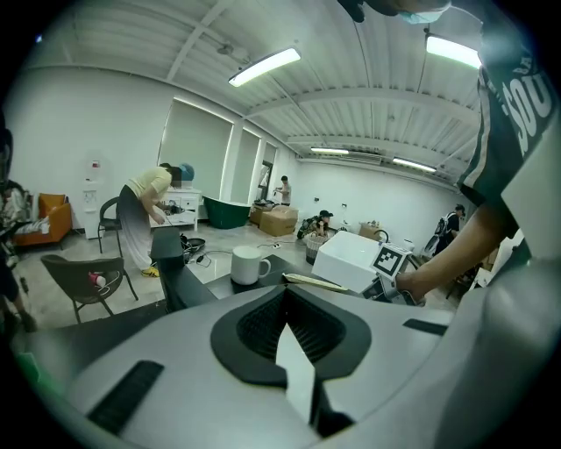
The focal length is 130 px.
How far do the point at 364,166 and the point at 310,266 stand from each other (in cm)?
376.6

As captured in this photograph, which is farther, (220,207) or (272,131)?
(272,131)

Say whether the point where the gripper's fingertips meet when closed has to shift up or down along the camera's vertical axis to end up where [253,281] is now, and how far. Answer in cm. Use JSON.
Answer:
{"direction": "down", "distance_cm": 12.4}

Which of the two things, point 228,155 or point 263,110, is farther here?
point 228,155

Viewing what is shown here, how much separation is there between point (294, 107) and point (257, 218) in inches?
110.25

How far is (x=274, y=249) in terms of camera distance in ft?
7.774

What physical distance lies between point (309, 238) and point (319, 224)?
0.343 meters

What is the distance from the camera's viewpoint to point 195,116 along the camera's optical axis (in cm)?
202.3

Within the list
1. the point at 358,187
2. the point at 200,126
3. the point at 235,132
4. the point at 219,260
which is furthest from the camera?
the point at 358,187

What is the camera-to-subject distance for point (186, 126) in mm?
1984

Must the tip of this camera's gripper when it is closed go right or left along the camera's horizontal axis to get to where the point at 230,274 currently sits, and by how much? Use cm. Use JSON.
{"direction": "left", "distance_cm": 17.1}

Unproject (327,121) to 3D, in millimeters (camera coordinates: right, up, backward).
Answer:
(1064, 2355, -2585)

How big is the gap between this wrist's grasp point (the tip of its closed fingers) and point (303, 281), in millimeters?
326

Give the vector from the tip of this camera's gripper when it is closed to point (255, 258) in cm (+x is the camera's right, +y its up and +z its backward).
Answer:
(-8.0, -4.6, -23.8)

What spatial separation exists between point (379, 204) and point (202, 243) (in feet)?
16.215

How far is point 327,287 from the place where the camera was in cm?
38.5

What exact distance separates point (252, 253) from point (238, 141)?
3563 millimetres

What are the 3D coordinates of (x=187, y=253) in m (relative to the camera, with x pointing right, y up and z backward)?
(-1.175, -0.390, -1.414)

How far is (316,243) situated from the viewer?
203.8cm

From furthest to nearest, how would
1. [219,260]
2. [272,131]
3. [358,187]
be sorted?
[358,187], [272,131], [219,260]

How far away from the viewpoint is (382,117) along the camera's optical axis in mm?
1790

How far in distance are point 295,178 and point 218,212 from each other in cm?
375.1

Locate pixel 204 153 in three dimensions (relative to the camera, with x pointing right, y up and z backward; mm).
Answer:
(-1725, 1533, -2518)

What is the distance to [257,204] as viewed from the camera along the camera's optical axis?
11.332ft

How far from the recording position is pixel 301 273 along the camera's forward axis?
1.564ft

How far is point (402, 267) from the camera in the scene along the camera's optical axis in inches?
8.28
